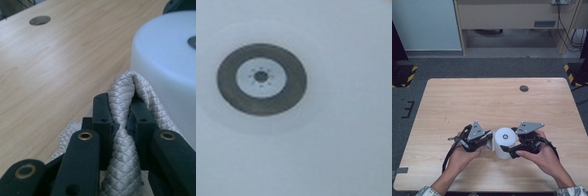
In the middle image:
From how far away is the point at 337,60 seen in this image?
87mm

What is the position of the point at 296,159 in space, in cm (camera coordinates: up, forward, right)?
(-1.0, 7.4, 0.0)

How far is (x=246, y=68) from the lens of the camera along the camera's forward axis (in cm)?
8.4

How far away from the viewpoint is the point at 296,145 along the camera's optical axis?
76 mm

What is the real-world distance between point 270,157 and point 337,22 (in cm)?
3.4

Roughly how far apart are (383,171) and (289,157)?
0.015 meters

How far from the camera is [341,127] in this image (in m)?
0.078

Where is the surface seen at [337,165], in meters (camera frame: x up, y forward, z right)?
(-0.011, 0.074, 0.007)

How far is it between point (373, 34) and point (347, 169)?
0.031 meters

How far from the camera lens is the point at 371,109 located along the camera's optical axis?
0.265 feet

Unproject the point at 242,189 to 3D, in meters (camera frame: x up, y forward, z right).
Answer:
(-0.015, 0.070, -0.009)

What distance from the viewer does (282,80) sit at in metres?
0.083

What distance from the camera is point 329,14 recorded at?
0.305 feet

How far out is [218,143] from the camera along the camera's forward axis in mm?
75

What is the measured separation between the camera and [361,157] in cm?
7.6
